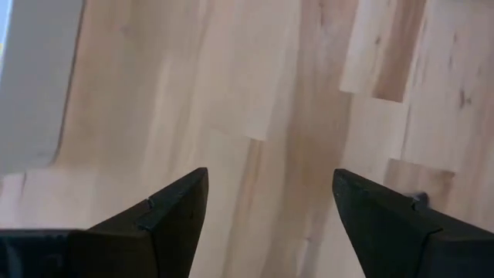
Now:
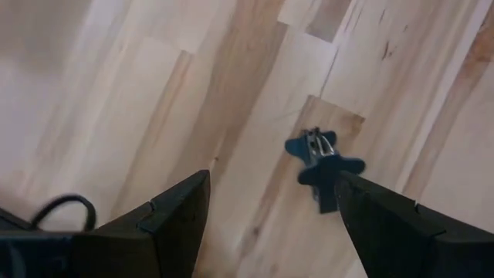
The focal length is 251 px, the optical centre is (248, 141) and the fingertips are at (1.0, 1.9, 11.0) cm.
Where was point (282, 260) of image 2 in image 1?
out of view
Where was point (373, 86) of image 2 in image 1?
[458, 138]
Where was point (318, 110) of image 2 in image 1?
[403, 173]
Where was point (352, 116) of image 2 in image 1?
[441, 173]
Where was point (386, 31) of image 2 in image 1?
[458, 77]
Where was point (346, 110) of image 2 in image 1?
[432, 167]
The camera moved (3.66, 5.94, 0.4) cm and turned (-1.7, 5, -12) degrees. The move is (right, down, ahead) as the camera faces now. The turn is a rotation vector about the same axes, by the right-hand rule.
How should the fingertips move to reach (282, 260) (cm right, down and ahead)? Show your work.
Match in image 1: out of view, so can't triangulate
Depth by eye ≈ 18.1 cm
Right of the camera = (x - centre x) · depth / focal length = (282 - 248) · 18.1 / 251 = 2.5 cm
Down from the camera = (y - centre y) · depth / focal length = (260 - 141) · 18.1 / 251 = 8.6 cm
Offset = (right, down, depth) - fingertips = (2.5, 8.6, 18.1) - (1.0, 1.9, 11.0) = (1.5, 6.7, 7.1) cm
Would closing now pinch that exact spot? no
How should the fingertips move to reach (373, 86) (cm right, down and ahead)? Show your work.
Match in image 1: (458, 138)
Lens distortion: small
With the camera's turn undone = (458, 138) rotated by (1.7, -5, 12) degrees = (420, 170)
Disparity in y = 170 - 86 = 84 px
Pixels from centre = 170 - 141 = 29 px
Depth = (focal length · move down - pixels from centre · move ahead) / disparity = (251 · 5.94 - 29 · 0.4) / 84 = (1490.94 - 11.6) / 84 = 1479.34 / 84 = 17.6 cm
Right of the camera = (x - centre x) · depth / focal length = (373 - 248) · 17.6 / 251 = 8.8 cm
Down from the camera = (y - centre y) · depth / focal length = (86 - 141) · 17.6 / 251 = -3.9 cm
Offset = (right, down, depth) - fingertips = (8.8, -3.9, 17.6) - (1.0, 1.9, 11.0) = (7.8, -5.8, 6.6) cm
Would closing now pinch that exact spot? no
